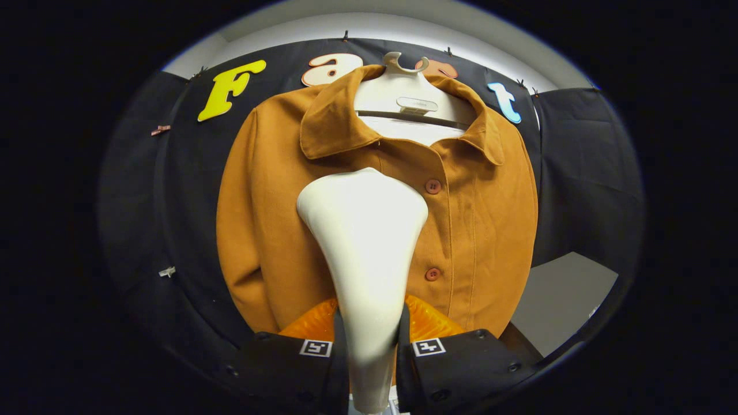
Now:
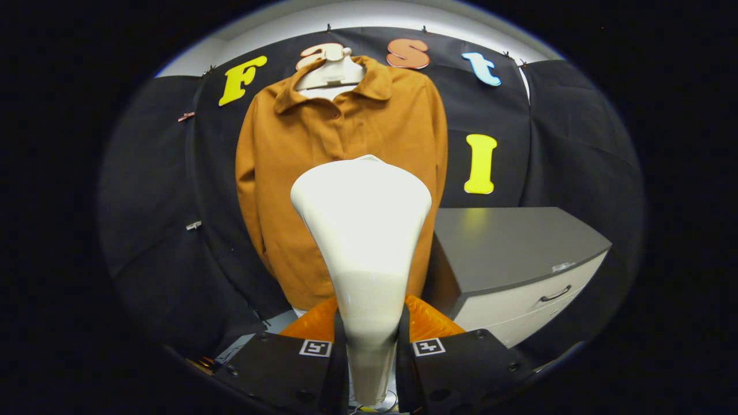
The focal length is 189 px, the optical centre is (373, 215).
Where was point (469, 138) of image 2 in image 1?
hidden
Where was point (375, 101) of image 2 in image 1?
[484, 164]
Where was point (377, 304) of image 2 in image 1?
moved
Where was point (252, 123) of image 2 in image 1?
[243, 163]
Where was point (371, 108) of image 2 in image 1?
[480, 175]
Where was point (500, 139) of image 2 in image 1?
hidden
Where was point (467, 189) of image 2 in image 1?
hidden
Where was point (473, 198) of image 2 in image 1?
hidden
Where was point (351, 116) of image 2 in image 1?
[456, 187]
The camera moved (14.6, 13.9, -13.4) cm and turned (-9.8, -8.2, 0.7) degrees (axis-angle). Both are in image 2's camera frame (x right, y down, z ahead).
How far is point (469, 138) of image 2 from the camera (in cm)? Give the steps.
Same point in image 1: hidden, so can't triangulate
Depth by eye ≈ 67.8 cm
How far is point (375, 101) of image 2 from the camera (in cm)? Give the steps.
Same point in image 1: (484, 164)
Lens distortion: too large to triangulate
Depth by eye ≈ 28.1 cm
